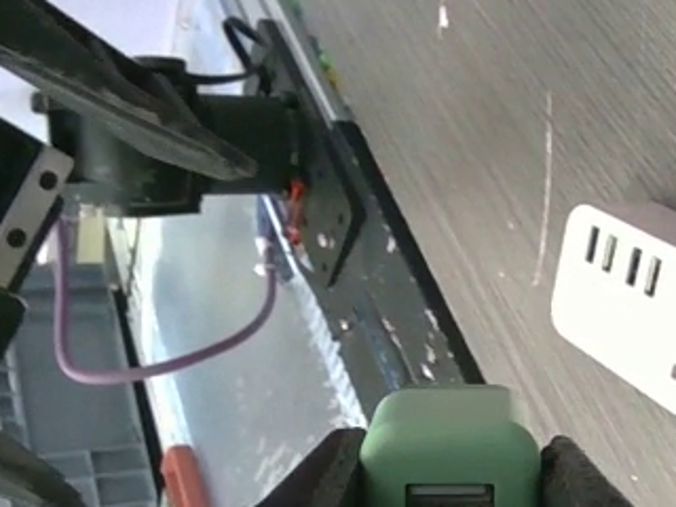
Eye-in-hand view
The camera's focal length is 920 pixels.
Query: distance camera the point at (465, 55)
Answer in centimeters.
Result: 42.8 centimeters.
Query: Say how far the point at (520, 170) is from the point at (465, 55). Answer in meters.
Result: 0.069 meters.
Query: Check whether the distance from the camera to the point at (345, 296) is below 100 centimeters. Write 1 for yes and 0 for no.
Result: 1
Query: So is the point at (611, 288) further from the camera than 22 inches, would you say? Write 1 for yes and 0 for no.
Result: 0
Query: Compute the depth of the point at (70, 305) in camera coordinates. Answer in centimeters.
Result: 132.3 centimeters.
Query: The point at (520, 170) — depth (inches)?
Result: 15.4 inches.
